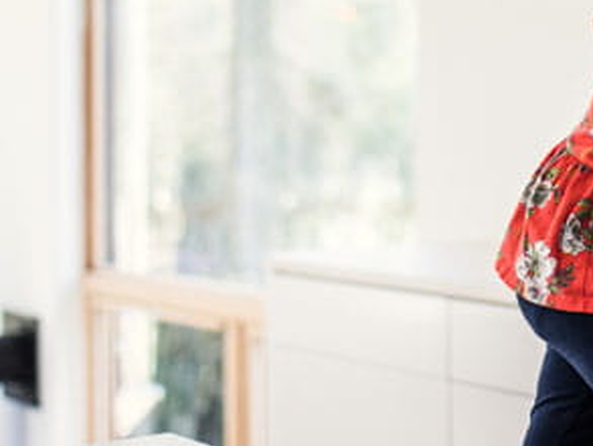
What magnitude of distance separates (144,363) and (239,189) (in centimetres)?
72

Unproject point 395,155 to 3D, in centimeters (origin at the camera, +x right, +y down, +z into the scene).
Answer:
(25, -17, 366)

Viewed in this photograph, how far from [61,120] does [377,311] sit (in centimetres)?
230

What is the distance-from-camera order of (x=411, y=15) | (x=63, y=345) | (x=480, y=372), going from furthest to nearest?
(x=63, y=345), (x=411, y=15), (x=480, y=372)

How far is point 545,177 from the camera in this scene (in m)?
1.59

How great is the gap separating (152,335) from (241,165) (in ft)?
2.17

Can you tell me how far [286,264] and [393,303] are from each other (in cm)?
34

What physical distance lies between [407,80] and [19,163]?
66.6 inches

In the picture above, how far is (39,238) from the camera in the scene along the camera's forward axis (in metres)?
4.71

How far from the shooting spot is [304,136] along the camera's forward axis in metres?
3.90

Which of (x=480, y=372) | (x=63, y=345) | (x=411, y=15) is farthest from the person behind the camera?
(x=63, y=345)

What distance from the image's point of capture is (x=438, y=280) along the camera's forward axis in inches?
92.7

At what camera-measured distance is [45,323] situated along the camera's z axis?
4.68m

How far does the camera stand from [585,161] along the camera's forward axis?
1536mm

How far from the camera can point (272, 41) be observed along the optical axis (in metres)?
3.93

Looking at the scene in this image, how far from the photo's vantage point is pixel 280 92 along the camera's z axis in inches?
155

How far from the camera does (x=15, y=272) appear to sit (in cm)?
487

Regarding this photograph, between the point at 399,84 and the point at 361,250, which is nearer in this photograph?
the point at 361,250

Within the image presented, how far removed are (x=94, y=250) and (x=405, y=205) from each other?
4.52ft

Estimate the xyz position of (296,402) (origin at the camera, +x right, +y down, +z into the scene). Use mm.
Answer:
(1, 344, 2792)

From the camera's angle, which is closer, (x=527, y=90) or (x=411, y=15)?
(x=527, y=90)

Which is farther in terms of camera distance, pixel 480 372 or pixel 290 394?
pixel 290 394

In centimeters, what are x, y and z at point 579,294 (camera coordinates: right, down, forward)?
(29, 7, 146)
